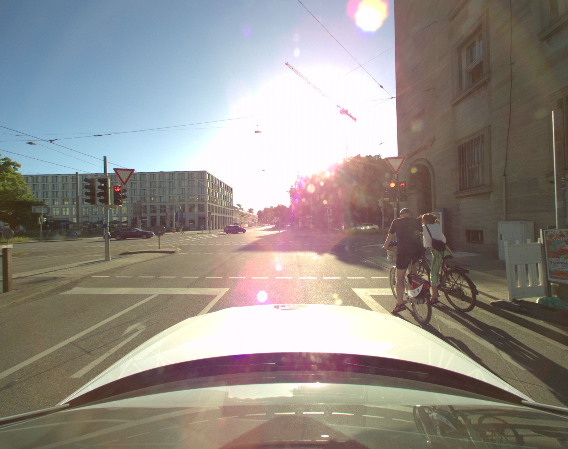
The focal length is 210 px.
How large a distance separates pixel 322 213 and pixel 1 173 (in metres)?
63.3

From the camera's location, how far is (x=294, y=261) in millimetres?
9129

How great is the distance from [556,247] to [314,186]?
139ft

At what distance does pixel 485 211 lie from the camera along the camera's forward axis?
811 centimetres

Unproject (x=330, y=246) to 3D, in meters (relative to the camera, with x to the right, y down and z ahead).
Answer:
(2.88, 1.59, 14.42)

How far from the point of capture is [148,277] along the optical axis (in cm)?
639

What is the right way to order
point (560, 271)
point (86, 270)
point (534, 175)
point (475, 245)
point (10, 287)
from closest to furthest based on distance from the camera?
point (560, 271) < point (10, 287) < point (534, 175) < point (86, 270) < point (475, 245)

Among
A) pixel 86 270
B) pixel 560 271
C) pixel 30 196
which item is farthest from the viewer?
pixel 30 196

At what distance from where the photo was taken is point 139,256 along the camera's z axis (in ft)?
33.8

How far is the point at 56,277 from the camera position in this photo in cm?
638

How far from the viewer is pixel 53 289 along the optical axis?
524 centimetres

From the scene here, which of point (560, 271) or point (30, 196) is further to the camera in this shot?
point (30, 196)

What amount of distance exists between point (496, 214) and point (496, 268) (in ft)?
8.95

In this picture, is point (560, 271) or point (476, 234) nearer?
point (560, 271)

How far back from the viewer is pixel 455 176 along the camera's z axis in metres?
9.46

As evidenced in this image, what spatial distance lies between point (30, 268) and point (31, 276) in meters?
3.16

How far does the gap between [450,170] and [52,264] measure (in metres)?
18.0

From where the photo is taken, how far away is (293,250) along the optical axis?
42.6 feet

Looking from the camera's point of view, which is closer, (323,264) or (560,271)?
(560,271)

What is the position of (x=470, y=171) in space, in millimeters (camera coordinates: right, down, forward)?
(7446, -2086, 8651)

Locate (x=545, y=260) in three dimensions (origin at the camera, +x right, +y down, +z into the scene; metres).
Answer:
(4.38, 0.63, 3.61)

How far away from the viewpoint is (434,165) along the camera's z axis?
35.9 ft

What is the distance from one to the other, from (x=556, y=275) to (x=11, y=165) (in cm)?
7131
